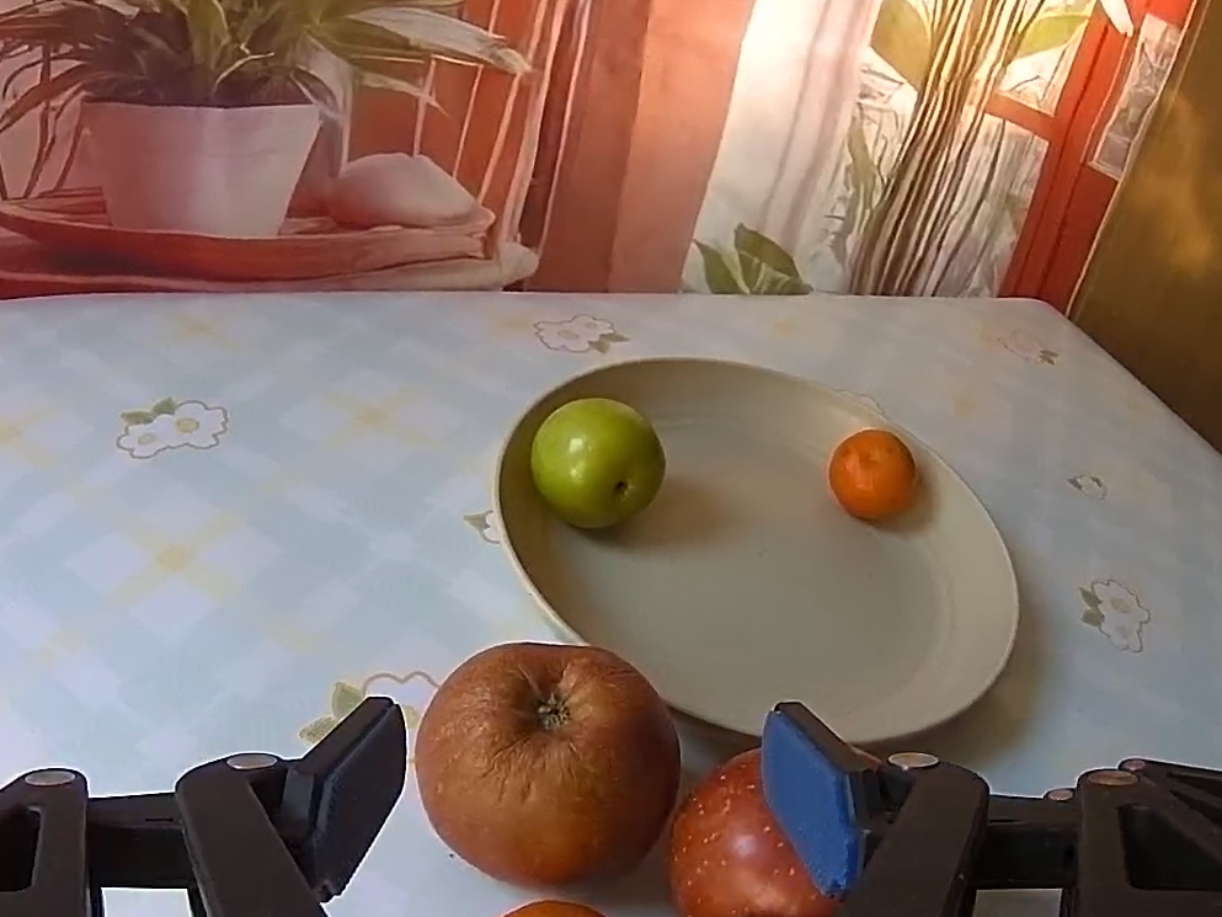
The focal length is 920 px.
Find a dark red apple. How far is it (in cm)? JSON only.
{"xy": [547, 753], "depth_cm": 20.1}
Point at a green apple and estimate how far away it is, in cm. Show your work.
Position in the image: (595, 453)
Opposite edges: (549, 415), (642, 508)
Span in pixels = √((642 - 549)² + (508 - 415)²) = 132 px
Real span ≈ 4.5 cm
Distance from the camera = focal length × real span / span in pixels = 920 × 4.5 / 132 = 31.4 cm
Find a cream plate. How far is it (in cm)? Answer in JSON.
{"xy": [745, 592], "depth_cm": 32.2}
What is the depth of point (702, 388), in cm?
39.0
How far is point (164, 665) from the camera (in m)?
0.257
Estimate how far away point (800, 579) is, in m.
0.332
